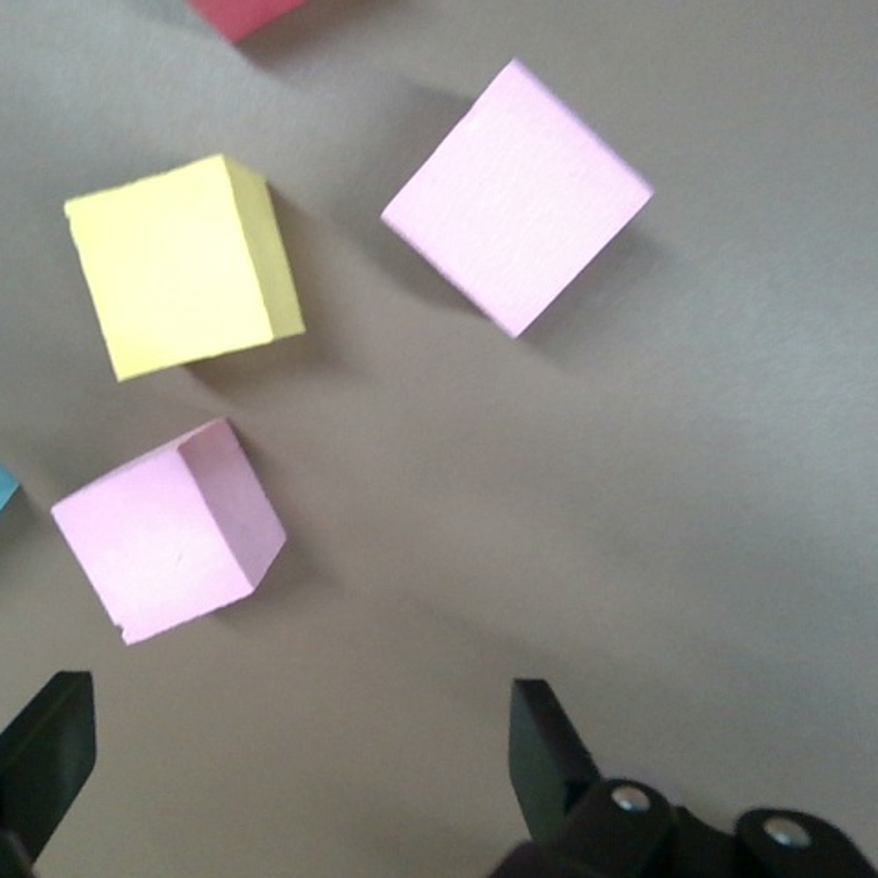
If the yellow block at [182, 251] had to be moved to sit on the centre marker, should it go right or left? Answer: right
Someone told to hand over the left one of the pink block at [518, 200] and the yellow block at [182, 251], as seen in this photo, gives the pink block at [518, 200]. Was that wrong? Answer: yes
